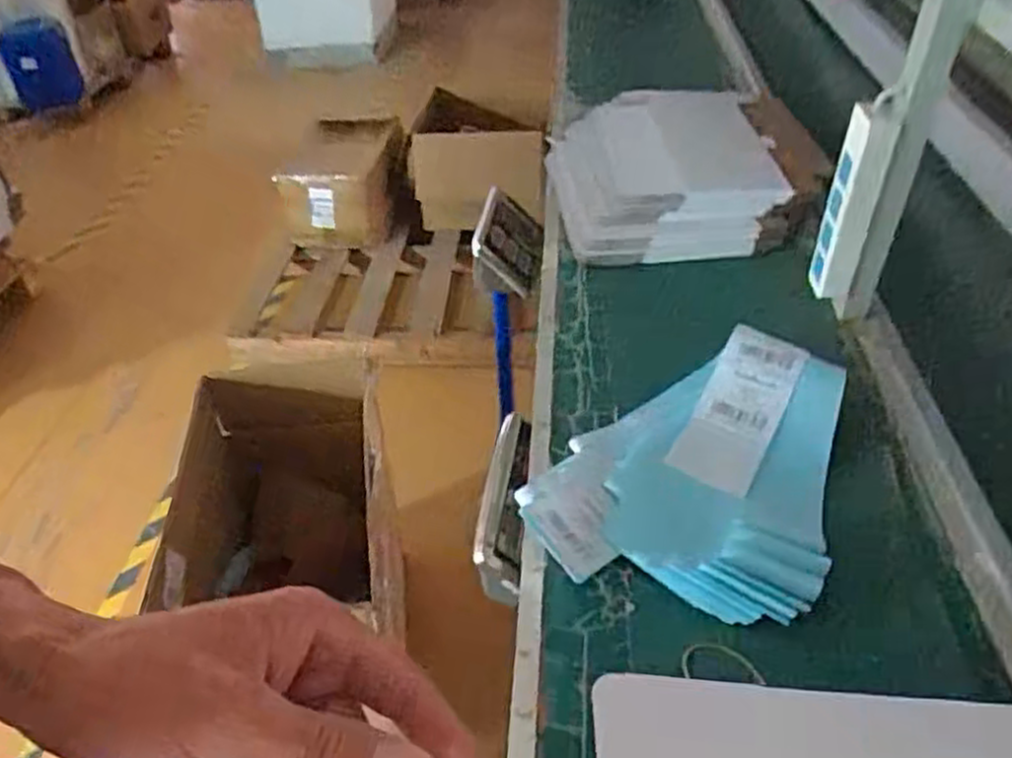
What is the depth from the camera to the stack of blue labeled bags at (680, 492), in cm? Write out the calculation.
Opposite edges: (516, 492), (824, 490)
Actual size across the view ≈ 31.5 cm
Size in pixels = √((824 − 516)² + (492 − 490)²) = 308 px
Focal length ≈ 760 px
Distance = focal length × actual size ÷ size in pixels = 760 × 31.5 ÷ 308 = 77.7 cm
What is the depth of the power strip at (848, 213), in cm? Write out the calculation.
Opposite edges: (880, 104), (822, 299)
Actual size across the view ≈ 24.5 cm
Size in pixels = √((880 − 822)² + (299 − 104)²) = 203 px
Distance = focal length × actual size ÷ size in pixels = 760 × 24.5 ÷ 203 = 91.7 cm
